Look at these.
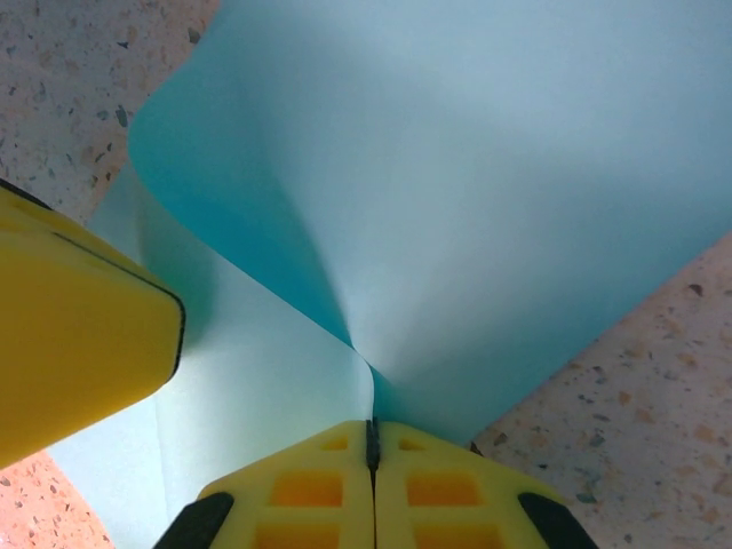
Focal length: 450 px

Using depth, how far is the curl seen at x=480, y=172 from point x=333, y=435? 5.5 centimetres
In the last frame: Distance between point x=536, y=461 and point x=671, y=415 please 2.5 centimetres
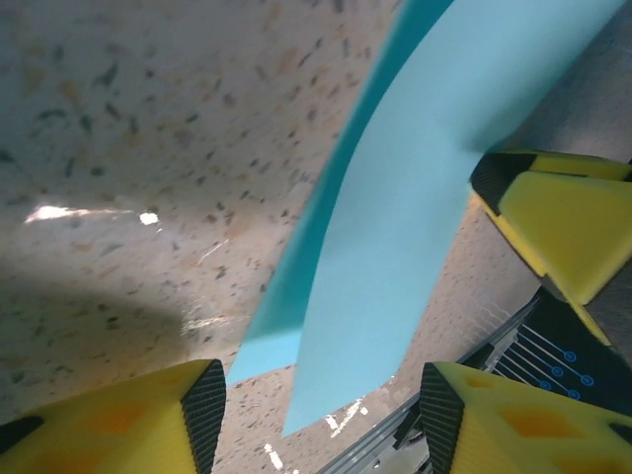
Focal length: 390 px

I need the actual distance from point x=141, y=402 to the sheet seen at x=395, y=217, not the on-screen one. 9.3 centimetres
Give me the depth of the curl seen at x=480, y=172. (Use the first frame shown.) 8.1 centimetres
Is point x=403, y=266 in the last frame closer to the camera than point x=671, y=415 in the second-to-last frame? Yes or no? no
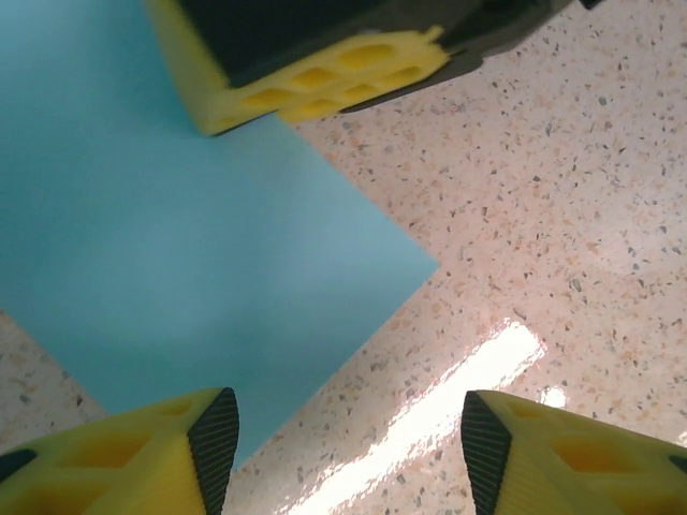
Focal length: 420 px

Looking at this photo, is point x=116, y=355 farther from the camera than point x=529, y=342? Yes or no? no
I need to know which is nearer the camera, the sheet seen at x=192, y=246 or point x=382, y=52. point x=382, y=52
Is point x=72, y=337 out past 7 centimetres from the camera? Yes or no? yes
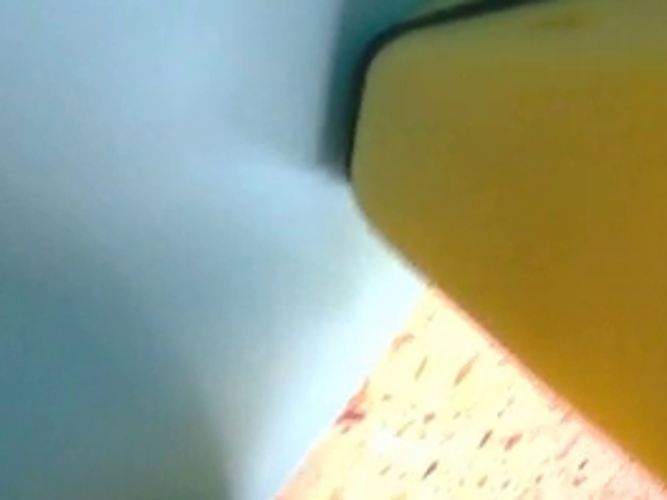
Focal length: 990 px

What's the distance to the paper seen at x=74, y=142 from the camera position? 6.4 centimetres
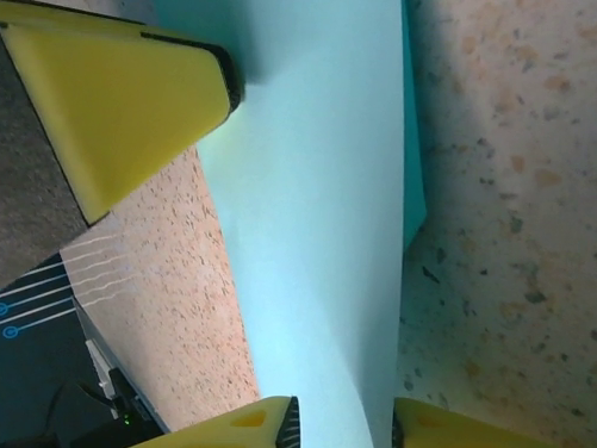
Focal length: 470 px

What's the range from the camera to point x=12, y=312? 66.3 centimetres
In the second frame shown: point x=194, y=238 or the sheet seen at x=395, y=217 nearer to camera point x=194, y=238
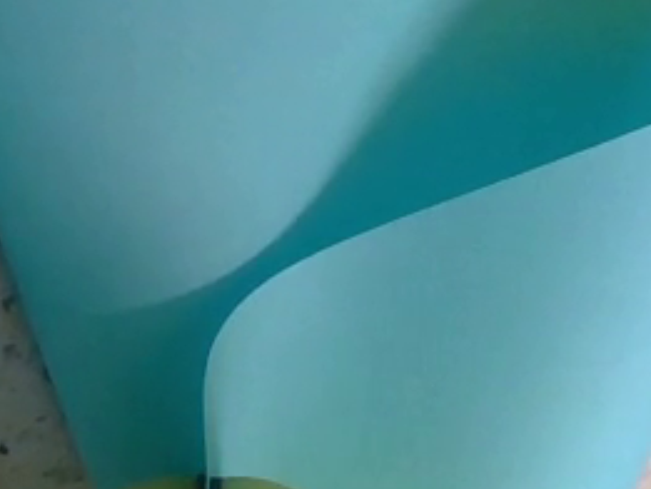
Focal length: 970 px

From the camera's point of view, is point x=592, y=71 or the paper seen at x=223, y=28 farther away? point x=592, y=71
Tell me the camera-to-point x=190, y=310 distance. 9.6 centimetres
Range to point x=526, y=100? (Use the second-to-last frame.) 6.2 centimetres
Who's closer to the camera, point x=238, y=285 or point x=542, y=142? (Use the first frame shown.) point x=542, y=142
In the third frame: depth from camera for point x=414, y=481 14.2 centimetres
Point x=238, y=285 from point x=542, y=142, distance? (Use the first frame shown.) 6.8 centimetres
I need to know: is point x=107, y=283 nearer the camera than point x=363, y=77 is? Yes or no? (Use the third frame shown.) no
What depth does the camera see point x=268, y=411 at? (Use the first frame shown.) 10.1 centimetres
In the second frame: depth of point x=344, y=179 10.1 centimetres
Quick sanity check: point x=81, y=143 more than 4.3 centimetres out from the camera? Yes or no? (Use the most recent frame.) yes
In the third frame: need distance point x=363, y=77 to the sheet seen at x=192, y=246 7.9 centimetres
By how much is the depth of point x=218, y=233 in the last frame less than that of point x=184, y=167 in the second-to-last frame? 7.8 centimetres
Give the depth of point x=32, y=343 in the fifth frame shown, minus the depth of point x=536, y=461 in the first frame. 60.0 centimetres
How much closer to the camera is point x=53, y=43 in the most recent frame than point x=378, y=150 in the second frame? 2.1 centimetres
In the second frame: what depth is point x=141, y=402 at 6.9 centimetres
